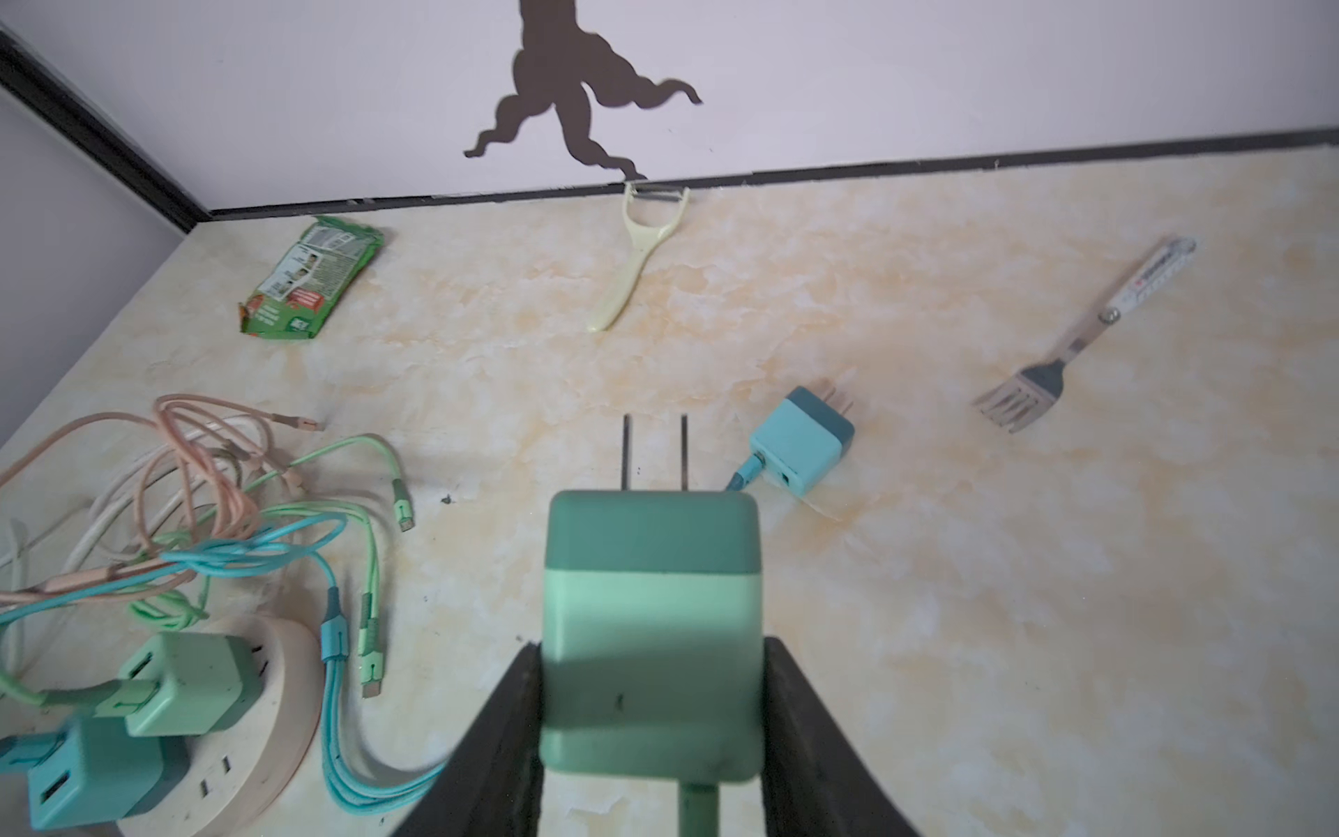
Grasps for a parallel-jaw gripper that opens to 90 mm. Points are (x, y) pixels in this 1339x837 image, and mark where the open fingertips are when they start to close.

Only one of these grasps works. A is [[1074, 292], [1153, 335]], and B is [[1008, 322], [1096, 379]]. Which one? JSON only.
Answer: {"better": "A", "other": "off_balance"}

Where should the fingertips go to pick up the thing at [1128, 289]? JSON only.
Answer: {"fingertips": [[1083, 298], [1145, 329]]}

